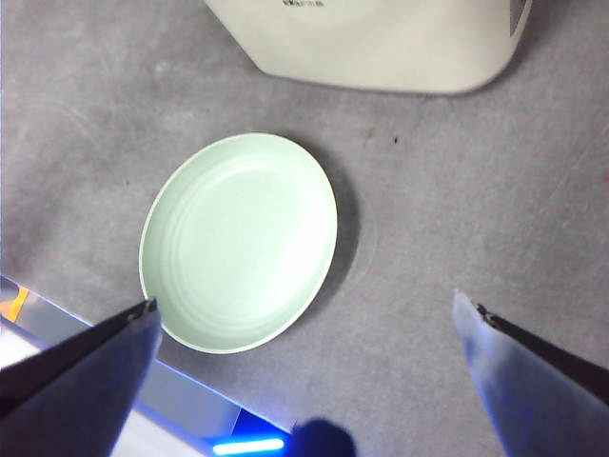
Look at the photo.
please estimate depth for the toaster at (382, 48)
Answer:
approximately 12.3 in
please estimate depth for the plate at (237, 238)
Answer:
approximately 15.6 in
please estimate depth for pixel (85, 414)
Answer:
approximately 3.6 in
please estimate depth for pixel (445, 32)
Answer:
approximately 11.1 in
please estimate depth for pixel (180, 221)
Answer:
approximately 16.5 in
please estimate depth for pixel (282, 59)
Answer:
approximately 15.0 in
